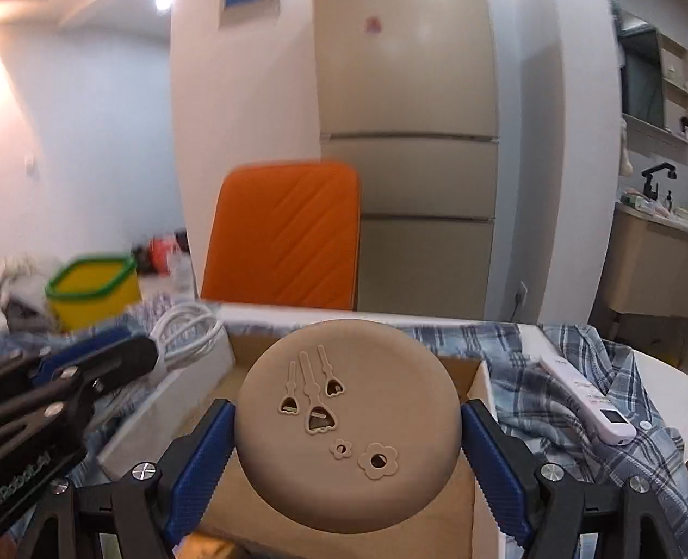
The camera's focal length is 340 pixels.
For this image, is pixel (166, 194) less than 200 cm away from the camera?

no

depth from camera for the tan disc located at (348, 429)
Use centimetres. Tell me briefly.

Looks like 10.1 cm.

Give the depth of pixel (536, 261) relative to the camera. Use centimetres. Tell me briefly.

Around 114.9 cm.

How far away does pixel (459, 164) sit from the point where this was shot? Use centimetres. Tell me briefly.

89.0 cm or so.

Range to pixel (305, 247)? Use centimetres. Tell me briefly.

59.3 cm, roughly.

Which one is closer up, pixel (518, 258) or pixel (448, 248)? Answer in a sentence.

It's pixel (448, 248).

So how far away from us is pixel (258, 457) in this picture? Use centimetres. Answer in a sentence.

The depth is 9.6 cm.

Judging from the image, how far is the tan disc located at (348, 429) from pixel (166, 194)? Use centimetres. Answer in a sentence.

It's about 354.0 cm.

